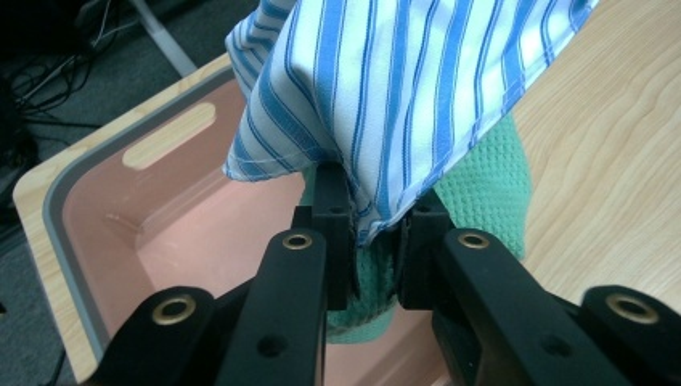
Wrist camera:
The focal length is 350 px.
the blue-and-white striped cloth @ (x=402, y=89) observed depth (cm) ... 8.1
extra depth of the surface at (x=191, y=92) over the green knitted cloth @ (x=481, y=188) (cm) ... 18.0
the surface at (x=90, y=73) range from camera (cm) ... 133.4
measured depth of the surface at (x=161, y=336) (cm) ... 5.5
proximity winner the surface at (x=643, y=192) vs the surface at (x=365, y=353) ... surface at (x=365, y=353)
